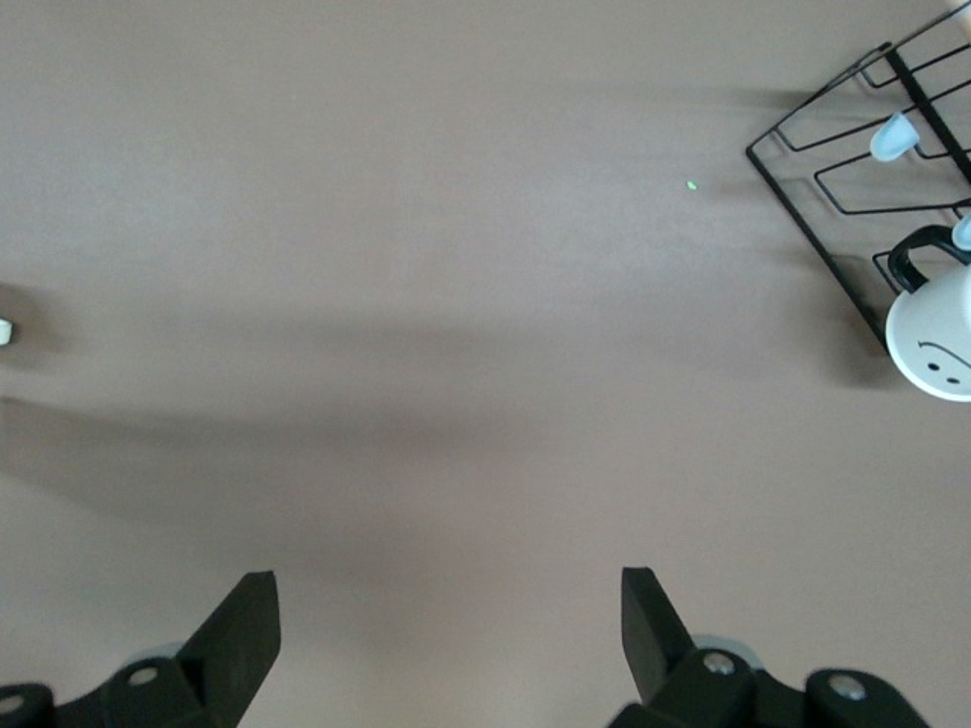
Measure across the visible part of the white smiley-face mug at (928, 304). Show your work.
True span ≈ 11.9 cm
Opposite edges: (928, 226), (928, 393)
Span in the image = 393 − 226 = 167 px
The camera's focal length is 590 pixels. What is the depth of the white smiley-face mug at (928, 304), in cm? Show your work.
Distance = focal length × true span / span in the image = 590 × 11.9 / 167 = 42.0 cm
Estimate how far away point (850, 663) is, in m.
0.554
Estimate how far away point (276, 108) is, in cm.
51.4
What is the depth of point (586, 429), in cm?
53.9
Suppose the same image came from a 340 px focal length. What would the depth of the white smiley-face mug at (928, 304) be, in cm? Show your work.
Distance = focal length × true span / span in the image = 340 × 11.9 / 167 = 24.2 cm
